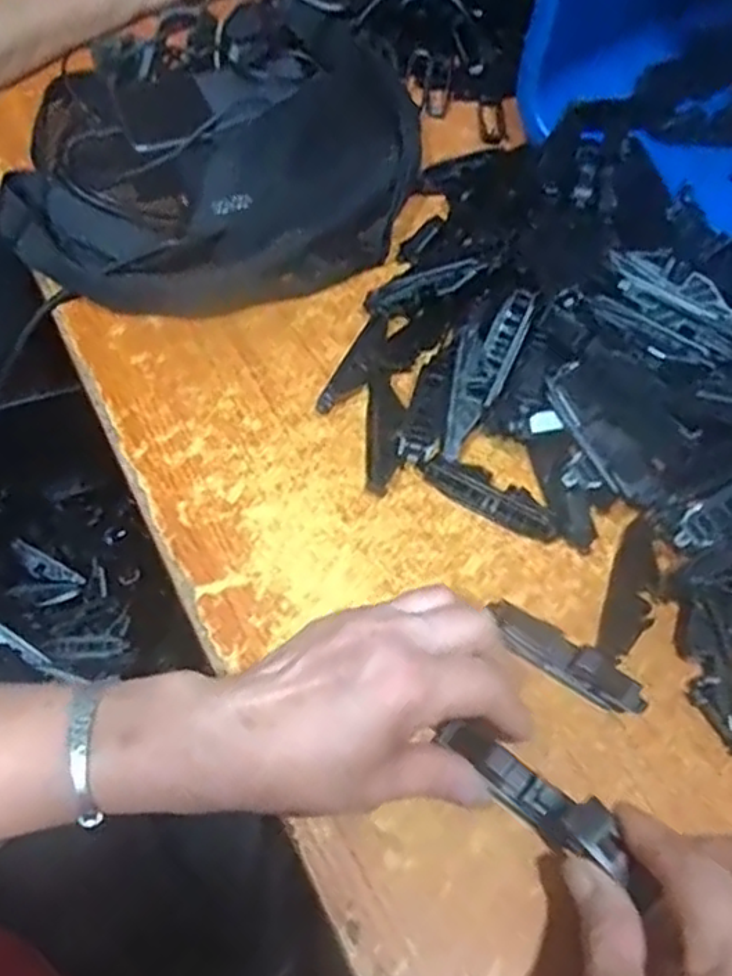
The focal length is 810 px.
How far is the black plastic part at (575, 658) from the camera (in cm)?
38.4
